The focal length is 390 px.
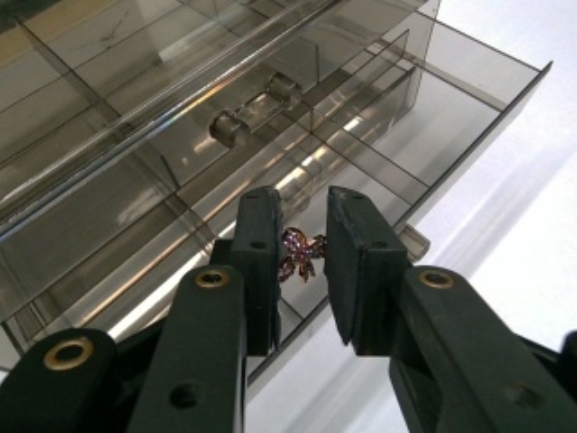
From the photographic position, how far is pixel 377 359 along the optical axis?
171mm

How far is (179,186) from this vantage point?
0.137 m

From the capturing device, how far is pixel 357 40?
6.42 inches

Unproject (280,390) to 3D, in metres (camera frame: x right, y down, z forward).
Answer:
(-0.004, 0.075, 0.167)

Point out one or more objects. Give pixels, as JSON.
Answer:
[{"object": "small purple jewelled ornament", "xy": [302, 253]}]

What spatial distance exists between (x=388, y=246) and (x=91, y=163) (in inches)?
3.20

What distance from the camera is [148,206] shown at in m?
0.132

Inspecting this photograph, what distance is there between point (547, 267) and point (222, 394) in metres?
0.189

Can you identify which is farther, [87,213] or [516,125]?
[516,125]

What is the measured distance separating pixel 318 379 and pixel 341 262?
0.326 ft

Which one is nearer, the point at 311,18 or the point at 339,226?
the point at 339,226

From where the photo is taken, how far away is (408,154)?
0.741 feet

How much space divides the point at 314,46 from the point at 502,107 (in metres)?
0.106

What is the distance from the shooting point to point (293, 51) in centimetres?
13.8

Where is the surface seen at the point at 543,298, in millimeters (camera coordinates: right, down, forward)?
(115, 37, 180)

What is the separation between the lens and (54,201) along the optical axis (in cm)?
10.2

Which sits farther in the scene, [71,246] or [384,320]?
[71,246]

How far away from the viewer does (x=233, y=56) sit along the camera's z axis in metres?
0.125
